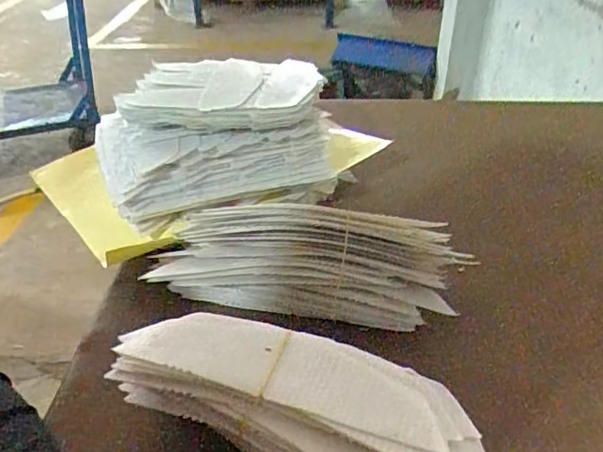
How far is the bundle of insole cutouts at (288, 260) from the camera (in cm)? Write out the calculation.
Opposite edges: (149, 270), (457, 315)
Actual size ≈ 24.6 cm
Size in the image = √((457 - 149)² + (315 - 270)²) = 311 px
Focal length ≈ 530 px
Depth = focal length × actual size / size in the image = 530 × 24.6 / 311 = 41.9 cm
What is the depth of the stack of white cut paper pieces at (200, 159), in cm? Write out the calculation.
Opposite edges: (94, 144), (326, 145)
Actual size ≈ 23.4 cm
Size in the image = √((326 - 94)² + (145 - 144)²) = 232 px
Depth = focal length × actual size / size in the image = 530 × 23.4 / 232 = 53.5 cm
